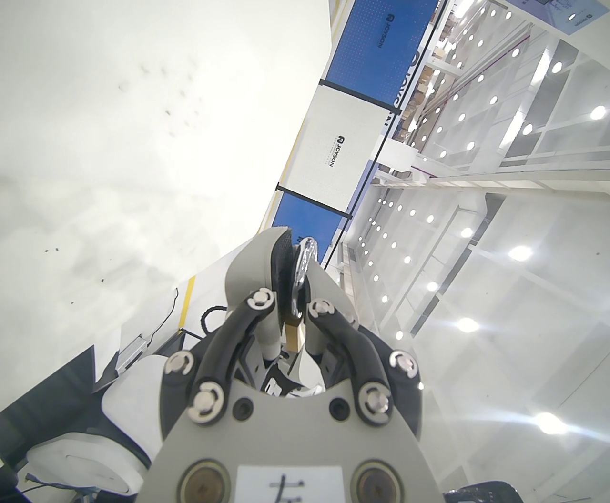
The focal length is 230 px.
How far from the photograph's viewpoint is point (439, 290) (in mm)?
5162

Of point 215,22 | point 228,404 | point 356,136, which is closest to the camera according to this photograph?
point 228,404

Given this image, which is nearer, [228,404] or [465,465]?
[228,404]

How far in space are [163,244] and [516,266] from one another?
518.7 cm

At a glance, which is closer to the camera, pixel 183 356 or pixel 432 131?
pixel 183 356

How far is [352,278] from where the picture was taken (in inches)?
304.10

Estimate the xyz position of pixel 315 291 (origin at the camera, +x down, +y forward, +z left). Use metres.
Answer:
(0.019, 0.106, -0.009)

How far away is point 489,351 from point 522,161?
3.473 meters

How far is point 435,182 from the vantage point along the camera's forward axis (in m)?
5.648

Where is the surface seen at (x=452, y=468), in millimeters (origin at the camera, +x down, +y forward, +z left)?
(3594, 3414, -2564)

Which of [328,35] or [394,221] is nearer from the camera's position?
[328,35]

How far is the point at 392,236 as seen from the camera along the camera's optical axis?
24.216ft

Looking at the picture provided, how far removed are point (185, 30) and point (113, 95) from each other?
0.088 metres

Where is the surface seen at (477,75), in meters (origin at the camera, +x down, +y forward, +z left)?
(-4.397, 5.229, -4.504)

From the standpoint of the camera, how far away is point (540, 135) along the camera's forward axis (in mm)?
3669

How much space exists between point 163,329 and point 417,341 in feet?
17.139

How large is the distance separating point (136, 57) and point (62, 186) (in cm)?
10.9

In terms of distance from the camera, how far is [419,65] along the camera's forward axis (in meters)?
2.535

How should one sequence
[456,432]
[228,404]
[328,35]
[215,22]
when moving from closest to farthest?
1. [228,404]
2. [215,22]
3. [328,35]
4. [456,432]

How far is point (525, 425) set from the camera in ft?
9.174

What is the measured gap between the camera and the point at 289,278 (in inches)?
4.67

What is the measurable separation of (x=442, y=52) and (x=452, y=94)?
111.7cm

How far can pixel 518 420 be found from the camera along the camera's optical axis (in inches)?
113.96
